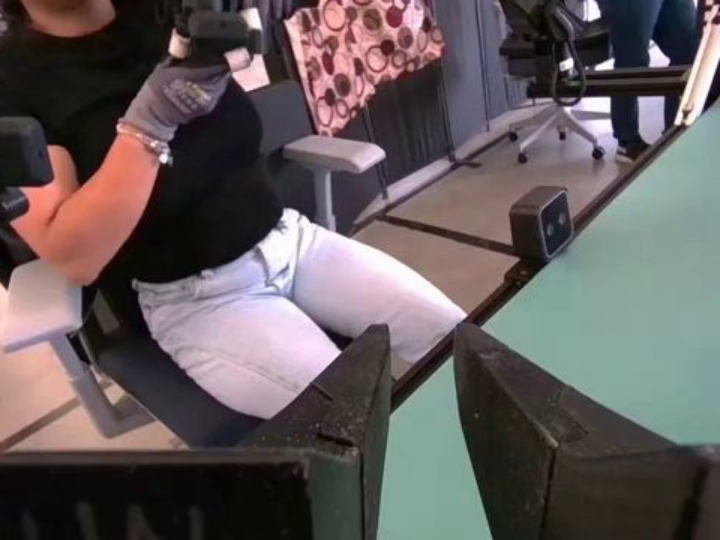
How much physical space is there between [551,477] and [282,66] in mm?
2108

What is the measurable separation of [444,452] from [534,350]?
0.299ft

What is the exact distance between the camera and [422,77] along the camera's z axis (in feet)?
7.936

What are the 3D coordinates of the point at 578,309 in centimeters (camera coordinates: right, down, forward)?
(14.7, 2.7, 32.0)

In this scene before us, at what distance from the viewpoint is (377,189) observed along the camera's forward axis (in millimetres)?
2445

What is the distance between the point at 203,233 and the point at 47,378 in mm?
1490

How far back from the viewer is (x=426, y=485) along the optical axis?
241mm

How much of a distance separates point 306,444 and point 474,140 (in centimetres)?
290.5

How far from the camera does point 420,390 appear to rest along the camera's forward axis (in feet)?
0.972

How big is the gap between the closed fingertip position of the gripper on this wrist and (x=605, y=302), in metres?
0.259

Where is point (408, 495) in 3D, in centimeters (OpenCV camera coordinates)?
(2.4, 11.1, 23.8)

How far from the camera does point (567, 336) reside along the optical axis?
0.302 meters

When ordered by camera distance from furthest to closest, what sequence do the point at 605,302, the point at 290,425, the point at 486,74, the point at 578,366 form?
1. the point at 486,74
2. the point at 605,302
3. the point at 578,366
4. the point at 290,425

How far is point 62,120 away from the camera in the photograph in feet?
1.877

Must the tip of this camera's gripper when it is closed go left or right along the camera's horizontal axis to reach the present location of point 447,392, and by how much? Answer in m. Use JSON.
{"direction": "right", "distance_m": 0.036}

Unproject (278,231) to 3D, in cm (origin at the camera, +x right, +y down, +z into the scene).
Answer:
(-12.5, -5.9, 75.8)

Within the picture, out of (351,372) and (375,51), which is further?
(375,51)

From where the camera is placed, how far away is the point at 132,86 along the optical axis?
596mm

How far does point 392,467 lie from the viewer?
0.256 metres

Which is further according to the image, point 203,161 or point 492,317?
point 203,161

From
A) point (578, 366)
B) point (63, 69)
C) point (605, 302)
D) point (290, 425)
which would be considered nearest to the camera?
point (290, 425)

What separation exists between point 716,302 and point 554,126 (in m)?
2.736

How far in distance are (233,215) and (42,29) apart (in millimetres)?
296

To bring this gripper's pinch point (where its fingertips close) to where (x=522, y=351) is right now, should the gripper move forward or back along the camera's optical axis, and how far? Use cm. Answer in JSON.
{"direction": "forward", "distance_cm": 19.2}

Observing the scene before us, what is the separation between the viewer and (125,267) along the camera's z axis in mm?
689

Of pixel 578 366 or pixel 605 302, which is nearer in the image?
pixel 578 366

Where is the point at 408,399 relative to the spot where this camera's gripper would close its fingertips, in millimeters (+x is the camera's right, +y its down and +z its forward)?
(13, 59, 184)
